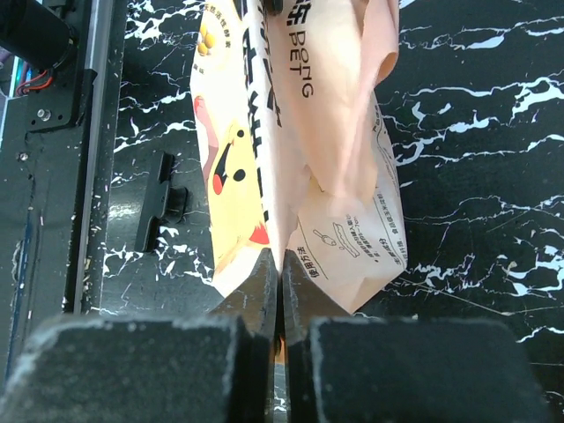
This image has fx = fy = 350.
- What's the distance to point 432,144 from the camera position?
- 0.275 metres
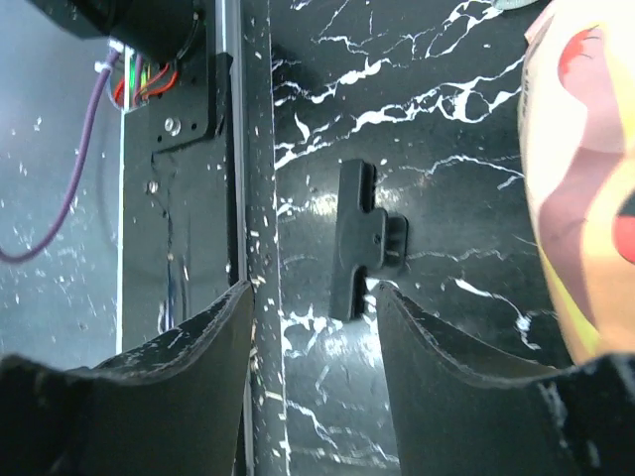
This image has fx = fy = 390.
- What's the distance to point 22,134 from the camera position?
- 0.460 metres
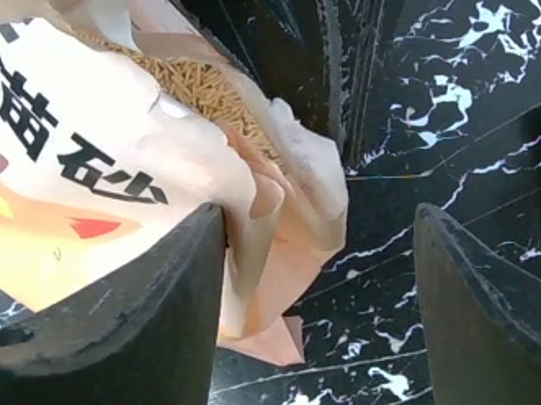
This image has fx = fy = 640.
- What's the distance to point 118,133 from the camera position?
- 0.138 metres
